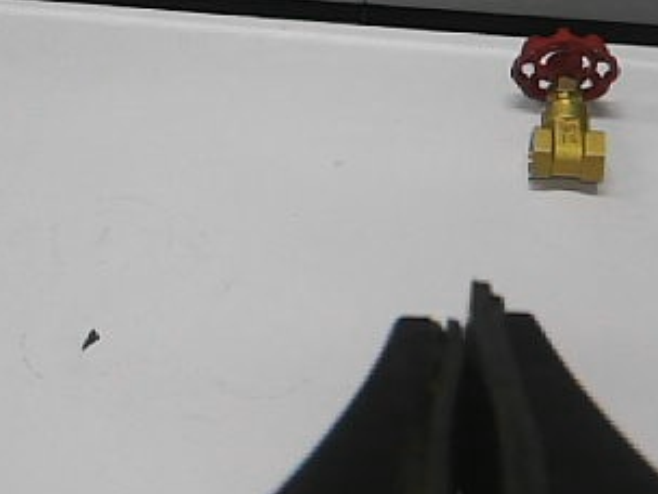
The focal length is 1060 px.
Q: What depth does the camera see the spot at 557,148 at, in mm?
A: 475 mm
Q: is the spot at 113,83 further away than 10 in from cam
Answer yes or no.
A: Yes
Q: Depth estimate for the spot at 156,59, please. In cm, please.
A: 55.8 cm
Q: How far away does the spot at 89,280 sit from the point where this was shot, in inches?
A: 17.8 in
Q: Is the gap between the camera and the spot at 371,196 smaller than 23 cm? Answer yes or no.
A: No
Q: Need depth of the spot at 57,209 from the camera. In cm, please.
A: 48.3 cm
